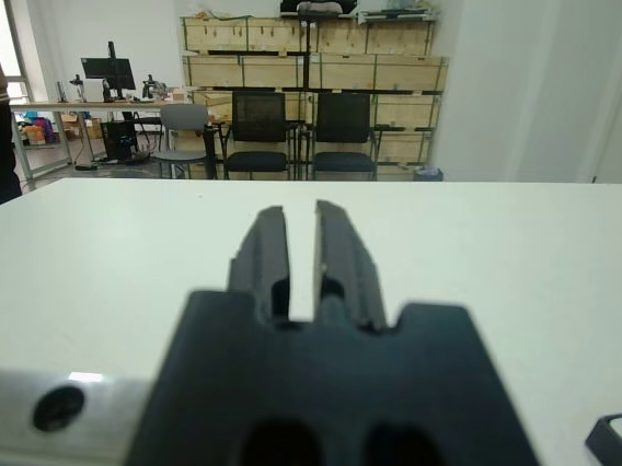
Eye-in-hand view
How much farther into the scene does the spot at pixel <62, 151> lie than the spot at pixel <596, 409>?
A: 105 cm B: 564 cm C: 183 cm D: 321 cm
D
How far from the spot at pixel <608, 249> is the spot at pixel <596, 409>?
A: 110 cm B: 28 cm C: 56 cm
B
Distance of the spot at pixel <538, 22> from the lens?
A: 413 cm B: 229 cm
B
